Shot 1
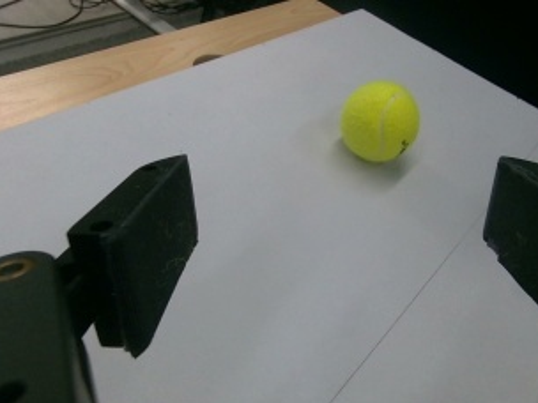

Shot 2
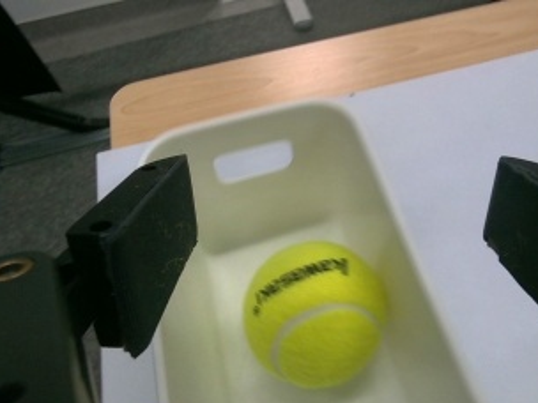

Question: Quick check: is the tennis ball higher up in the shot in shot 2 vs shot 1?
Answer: no

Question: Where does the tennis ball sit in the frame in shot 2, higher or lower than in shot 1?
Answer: lower

